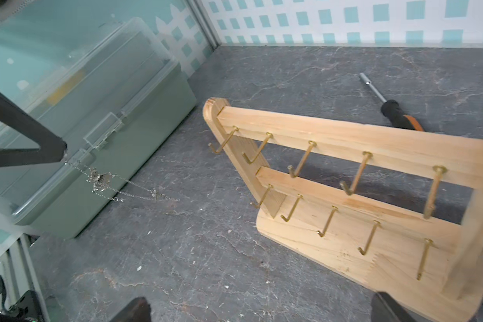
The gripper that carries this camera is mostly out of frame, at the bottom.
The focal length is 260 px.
### What distance lies between the wooden stand at (x=436, y=279) and the tips of the gripper?
24.4 cm.

